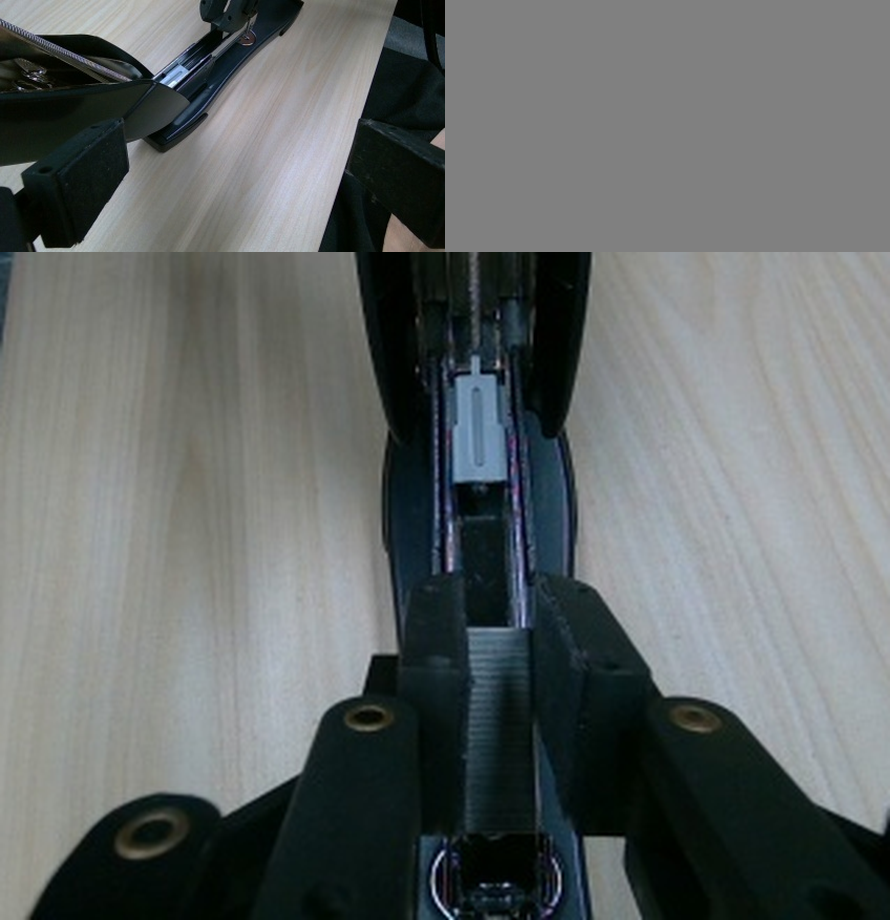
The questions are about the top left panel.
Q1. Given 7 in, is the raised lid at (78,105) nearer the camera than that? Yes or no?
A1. yes

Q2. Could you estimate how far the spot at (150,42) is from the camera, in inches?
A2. 9.0 in

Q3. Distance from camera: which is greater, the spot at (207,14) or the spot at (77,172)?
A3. the spot at (207,14)

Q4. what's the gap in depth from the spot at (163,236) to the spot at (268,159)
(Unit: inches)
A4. 1.3 in

